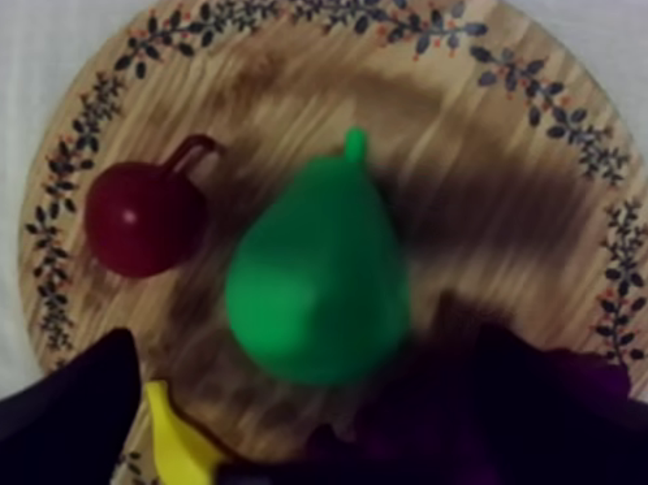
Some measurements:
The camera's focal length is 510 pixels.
Q1. Nudging the brown-grained board at pixel (506, 152) so it sits nearer the image's vertical centre line means moving it which way, left or right?
A1. left

Q2. From the camera's view, would pushing the pear on its right side make it slide toward the small red fruit at pixel (143, 220)?
A2. yes

Q3. To nest the small red fruit at pixel (143, 220) onto the pear, which horizontal direction must the small red fruit at pixel (143, 220) move as the camera sees it: left or right?
A3. right

